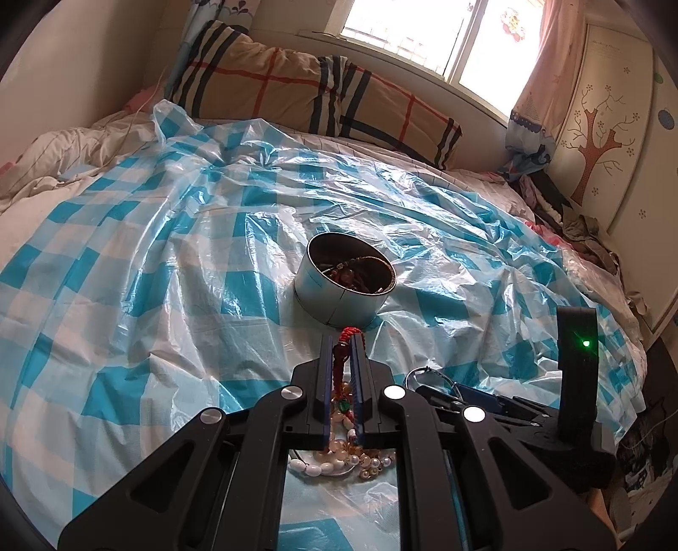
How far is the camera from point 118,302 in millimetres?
175

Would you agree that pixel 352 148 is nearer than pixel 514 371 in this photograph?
No

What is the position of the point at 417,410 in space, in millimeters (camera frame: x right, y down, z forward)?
(25, 41, 70)

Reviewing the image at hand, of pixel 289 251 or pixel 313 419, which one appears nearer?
pixel 313 419

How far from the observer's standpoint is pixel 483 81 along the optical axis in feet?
3.230

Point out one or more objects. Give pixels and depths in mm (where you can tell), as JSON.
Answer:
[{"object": "wardrobe", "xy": [614, 148]}, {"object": "round metal tin", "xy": [334, 301], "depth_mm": 235}, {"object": "plaid pillow", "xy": [296, 85], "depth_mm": 716}, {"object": "window", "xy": [423, 33]}, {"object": "red cord bracelet", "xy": [348, 334]}]

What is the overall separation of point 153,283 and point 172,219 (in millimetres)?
120

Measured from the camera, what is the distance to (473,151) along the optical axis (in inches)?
44.01

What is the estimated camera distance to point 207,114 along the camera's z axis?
2.245 feet

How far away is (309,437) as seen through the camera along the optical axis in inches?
2.57

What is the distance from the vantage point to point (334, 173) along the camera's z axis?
0.593 metres

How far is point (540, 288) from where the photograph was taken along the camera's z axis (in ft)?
1.356

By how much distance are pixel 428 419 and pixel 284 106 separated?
3.073ft

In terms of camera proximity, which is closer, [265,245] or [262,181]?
[265,245]

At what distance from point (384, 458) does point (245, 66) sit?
1023mm

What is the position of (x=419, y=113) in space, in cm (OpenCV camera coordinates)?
(34.6, -68.0, 90.2)

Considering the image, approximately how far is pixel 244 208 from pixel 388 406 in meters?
0.353

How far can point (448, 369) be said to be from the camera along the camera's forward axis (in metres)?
0.241
